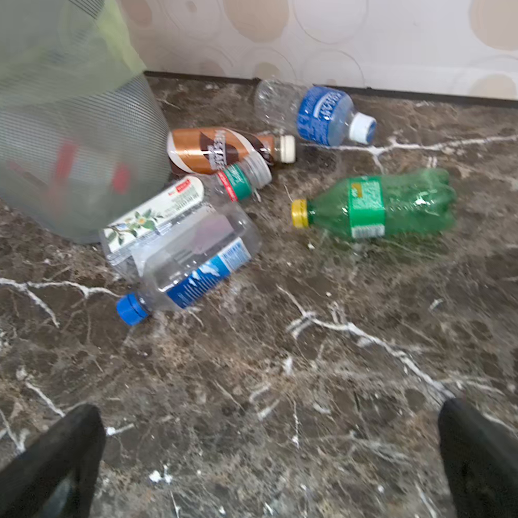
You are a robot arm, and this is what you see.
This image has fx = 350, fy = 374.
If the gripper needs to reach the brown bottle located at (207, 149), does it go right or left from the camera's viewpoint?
left
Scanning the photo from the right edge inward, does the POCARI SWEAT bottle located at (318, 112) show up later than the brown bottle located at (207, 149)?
no
